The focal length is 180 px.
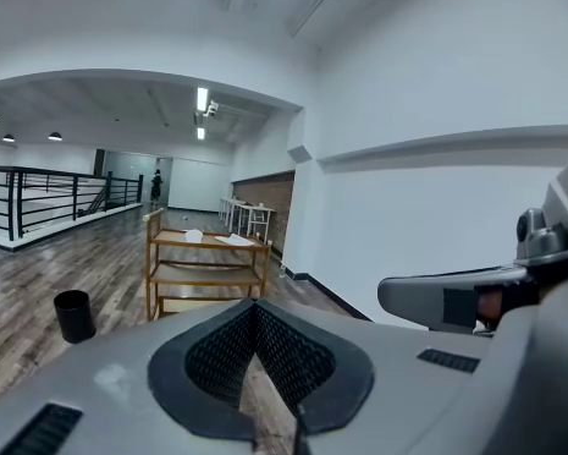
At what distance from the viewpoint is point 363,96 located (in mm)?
1448

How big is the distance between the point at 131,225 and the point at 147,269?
3.362m

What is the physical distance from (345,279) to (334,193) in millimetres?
911

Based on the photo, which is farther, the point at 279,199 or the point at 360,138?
the point at 279,199

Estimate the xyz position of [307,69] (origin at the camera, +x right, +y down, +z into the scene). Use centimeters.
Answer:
(37.4, -200.0, 190.3)

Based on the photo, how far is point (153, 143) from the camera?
417.1 centimetres

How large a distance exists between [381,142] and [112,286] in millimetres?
2590

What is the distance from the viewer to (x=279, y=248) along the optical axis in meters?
3.101

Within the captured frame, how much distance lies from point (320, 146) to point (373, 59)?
1.054 meters

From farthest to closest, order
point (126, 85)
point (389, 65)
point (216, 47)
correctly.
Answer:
1. point (126, 85)
2. point (216, 47)
3. point (389, 65)

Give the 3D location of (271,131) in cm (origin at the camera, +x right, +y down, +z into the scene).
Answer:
(-20.6, -195.5, 347.1)

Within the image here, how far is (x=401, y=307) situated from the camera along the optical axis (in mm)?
127

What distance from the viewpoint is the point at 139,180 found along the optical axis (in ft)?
13.558

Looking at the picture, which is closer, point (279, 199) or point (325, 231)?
point (325, 231)

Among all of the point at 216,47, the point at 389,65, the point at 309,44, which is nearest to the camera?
the point at 389,65

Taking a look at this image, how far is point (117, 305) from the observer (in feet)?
3.350

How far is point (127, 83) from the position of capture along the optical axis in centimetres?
244.3

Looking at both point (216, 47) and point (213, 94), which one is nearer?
point (216, 47)

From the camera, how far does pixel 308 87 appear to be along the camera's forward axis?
196.2cm

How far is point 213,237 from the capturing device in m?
1.104

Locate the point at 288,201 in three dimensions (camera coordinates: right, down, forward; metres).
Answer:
(0.084, -0.422, 2.969)

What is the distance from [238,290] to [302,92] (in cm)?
240.0

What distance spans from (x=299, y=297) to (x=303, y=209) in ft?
3.226
